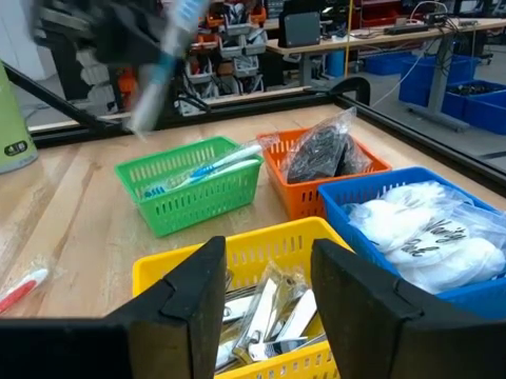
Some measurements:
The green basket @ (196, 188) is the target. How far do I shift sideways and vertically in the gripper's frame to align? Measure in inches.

Shift 2.0 inches to the left and 2.8 inches down.

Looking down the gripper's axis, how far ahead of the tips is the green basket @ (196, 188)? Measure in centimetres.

25.4 centimetres or so.

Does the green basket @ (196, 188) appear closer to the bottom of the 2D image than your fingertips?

No.

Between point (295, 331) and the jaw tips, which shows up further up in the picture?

The jaw tips are further up in the picture.

